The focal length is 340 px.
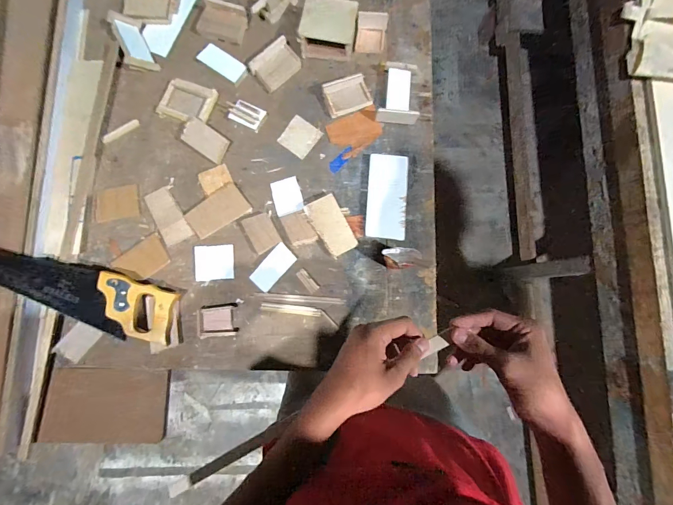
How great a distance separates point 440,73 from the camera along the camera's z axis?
5.278ft

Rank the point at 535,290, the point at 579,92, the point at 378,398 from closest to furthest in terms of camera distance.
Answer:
the point at 378,398, the point at 579,92, the point at 535,290

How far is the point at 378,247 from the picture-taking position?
65.8 cm

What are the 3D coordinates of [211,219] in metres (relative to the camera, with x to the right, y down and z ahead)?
(-0.246, -0.065, 0.671)

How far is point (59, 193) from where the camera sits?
64.5 cm

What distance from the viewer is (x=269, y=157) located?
27.13 inches

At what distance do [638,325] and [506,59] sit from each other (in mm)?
1113

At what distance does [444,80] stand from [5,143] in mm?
1605

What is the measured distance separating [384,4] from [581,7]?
66.2 cm

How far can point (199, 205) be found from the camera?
674mm

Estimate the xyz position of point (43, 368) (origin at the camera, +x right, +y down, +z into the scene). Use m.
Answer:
(-0.532, 0.211, 0.620)

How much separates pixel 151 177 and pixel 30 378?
42.5cm

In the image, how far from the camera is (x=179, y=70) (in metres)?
0.705

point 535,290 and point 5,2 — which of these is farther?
point 535,290

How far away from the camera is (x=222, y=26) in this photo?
2.303ft

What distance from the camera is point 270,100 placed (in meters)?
0.708

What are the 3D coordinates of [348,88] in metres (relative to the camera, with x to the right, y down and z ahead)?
(0.024, -0.326, 0.678)

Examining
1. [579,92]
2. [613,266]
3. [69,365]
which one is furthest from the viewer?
[579,92]

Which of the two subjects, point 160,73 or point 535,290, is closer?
point 160,73

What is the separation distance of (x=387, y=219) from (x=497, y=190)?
1.076 meters

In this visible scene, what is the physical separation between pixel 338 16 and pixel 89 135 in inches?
21.27

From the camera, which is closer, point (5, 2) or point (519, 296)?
point (5, 2)

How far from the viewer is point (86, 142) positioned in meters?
0.671
